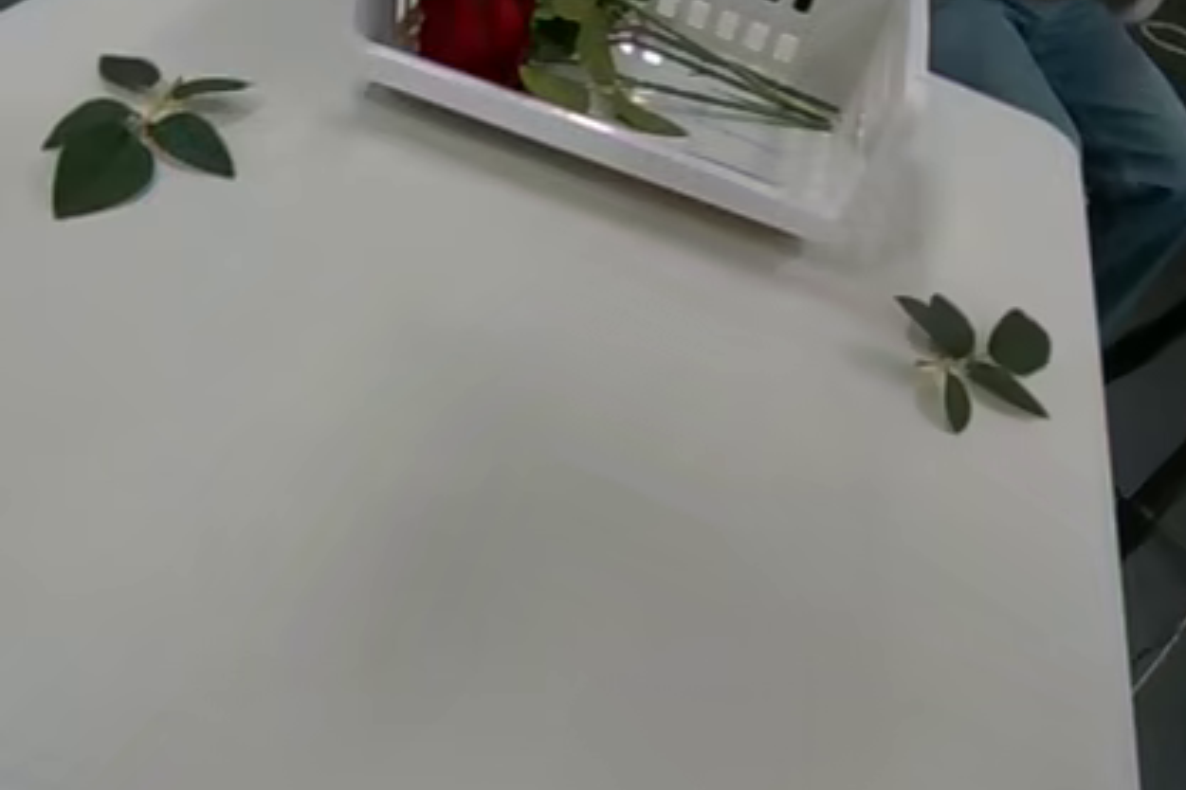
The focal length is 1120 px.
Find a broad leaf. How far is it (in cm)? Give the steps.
Position in the image: (106, 166)
Edge pixels: (54, 184), (148, 152)
Size in pixels = sqrt((148 - 54)^2 + (184 - 152)^2) = 99 px
True size: about 5.2 cm
Distance = focal length * true size / size in pixels = 1120 * 5.2 / 99 = 58.8 cm
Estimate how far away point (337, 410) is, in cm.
52.6
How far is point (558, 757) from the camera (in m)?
0.435
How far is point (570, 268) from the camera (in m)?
0.656
